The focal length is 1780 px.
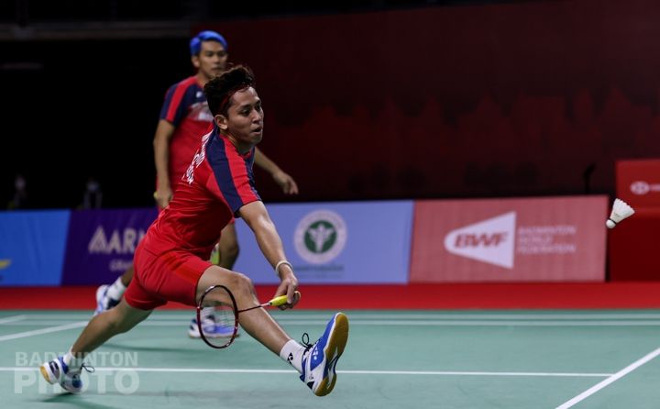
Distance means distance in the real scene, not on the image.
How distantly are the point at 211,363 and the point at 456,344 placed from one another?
66.0 inches

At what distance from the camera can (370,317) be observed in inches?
520

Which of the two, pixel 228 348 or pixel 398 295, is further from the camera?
pixel 398 295

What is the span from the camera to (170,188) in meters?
10.7

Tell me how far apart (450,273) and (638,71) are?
29.3 feet

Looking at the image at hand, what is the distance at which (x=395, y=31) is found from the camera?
89.8 feet

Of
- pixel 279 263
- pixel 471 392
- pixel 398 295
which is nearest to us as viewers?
pixel 279 263

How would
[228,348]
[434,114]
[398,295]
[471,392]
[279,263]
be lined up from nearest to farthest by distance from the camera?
[279,263] < [471,392] < [228,348] < [398,295] < [434,114]

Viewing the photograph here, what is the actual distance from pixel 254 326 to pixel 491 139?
20.8 meters

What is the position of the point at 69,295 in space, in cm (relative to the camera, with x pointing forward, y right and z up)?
(1783, -261, -91)

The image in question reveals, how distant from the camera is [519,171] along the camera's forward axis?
26.8 m

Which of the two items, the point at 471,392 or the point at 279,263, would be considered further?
the point at 471,392

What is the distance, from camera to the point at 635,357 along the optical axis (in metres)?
9.06

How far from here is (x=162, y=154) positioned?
10.7m

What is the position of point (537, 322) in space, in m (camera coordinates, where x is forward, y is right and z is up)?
(12.15, 1.42, -0.80)

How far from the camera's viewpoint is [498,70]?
88.0ft

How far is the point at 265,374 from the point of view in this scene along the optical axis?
8.52m

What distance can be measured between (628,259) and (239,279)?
11.1m

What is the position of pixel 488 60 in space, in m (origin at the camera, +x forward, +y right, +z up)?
(26.89, 2.38, 2.16)

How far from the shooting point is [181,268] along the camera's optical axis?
6911 mm

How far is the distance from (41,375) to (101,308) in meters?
2.63

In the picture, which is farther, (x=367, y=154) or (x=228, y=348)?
(x=367, y=154)

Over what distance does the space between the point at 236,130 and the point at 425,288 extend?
35.3 ft
